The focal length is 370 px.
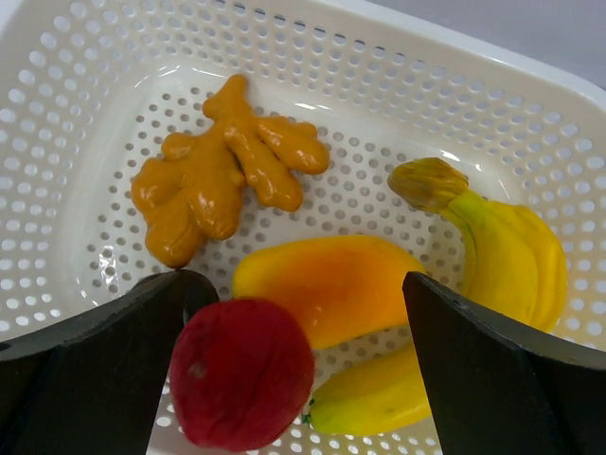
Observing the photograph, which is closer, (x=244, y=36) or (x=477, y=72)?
(x=477, y=72)

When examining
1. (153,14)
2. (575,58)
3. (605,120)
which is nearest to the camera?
(605,120)

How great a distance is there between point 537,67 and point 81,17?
24.5 centimetres

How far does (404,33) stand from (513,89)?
0.222ft

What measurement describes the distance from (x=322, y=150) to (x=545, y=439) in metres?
0.197

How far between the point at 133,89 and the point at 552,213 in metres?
0.288

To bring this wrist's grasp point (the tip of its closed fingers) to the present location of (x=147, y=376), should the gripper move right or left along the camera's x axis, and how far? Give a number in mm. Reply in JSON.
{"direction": "left", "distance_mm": 44}

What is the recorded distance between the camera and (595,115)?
0.191 meters

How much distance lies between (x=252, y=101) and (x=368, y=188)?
0.334 feet

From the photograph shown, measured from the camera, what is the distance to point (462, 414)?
9.8 centimetres

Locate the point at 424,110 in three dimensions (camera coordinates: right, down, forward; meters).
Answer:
(0.078, -0.077, 0.238)

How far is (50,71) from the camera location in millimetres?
206

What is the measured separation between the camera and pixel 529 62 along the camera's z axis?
0.612 feet

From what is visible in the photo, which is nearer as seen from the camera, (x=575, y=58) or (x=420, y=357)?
(x=420, y=357)

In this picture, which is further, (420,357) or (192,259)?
(192,259)

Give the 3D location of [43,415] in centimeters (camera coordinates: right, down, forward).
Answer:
(-4.8, 3.4, 6.7)

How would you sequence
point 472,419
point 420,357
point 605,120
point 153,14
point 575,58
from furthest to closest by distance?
point 575,58 > point 153,14 > point 605,120 > point 420,357 > point 472,419

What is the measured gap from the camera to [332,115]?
0.860ft

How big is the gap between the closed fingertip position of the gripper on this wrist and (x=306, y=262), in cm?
5.9

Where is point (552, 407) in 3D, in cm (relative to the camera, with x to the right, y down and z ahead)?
(4.4, 3.1, 6.4)

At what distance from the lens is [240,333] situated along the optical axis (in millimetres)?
153

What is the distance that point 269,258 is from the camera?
8.50 inches

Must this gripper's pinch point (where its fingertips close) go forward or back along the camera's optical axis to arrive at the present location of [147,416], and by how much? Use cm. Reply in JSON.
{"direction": "back", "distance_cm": 3.5}

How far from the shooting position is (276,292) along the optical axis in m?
0.201

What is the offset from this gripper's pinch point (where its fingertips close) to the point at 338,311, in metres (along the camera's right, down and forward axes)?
(0.023, 0.023, 0.051)

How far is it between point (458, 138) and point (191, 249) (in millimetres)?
191

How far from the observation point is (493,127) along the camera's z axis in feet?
0.760
